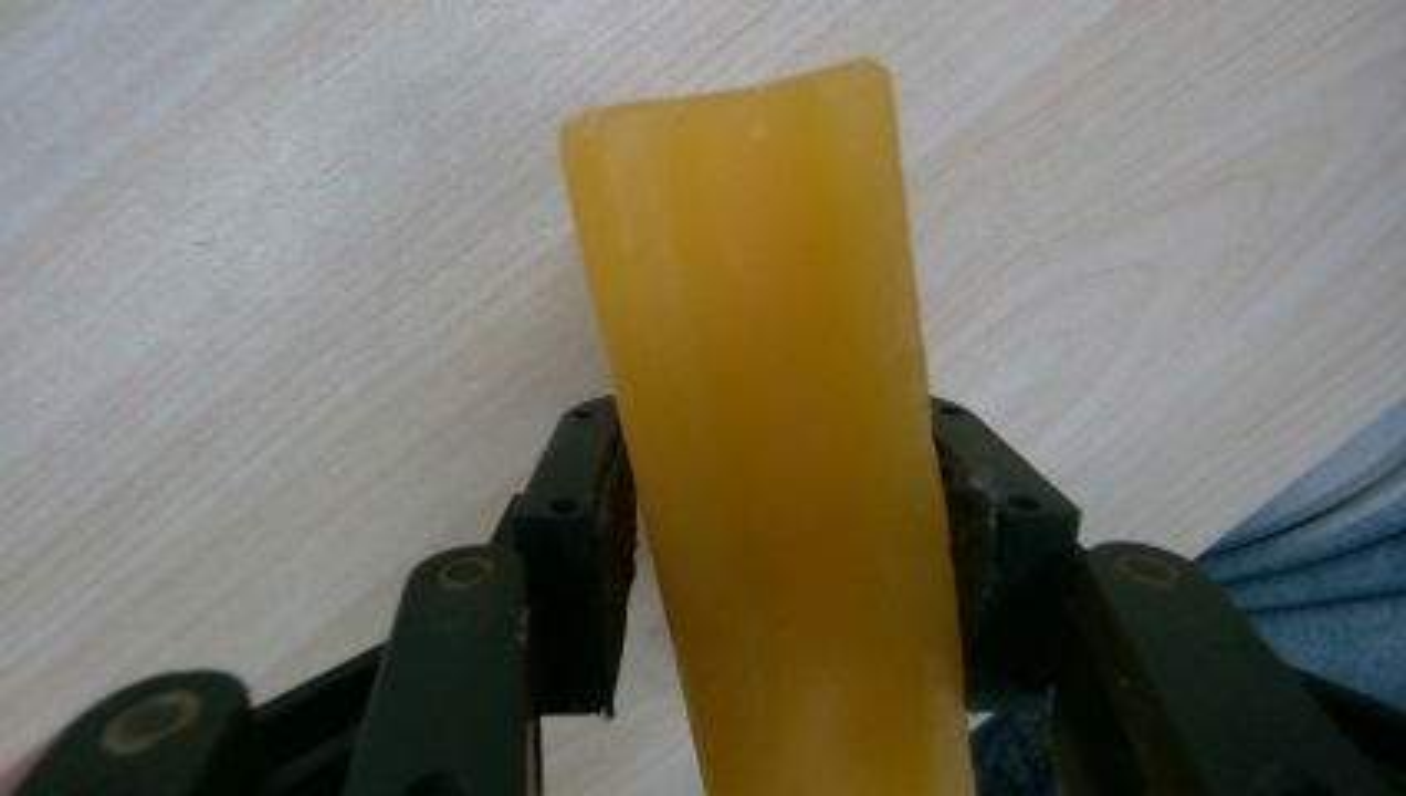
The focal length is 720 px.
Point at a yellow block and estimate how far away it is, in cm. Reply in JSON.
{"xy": [734, 187], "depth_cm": 6.7}
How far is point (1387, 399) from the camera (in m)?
0.165
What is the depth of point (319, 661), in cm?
13.7
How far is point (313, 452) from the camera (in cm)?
13.0
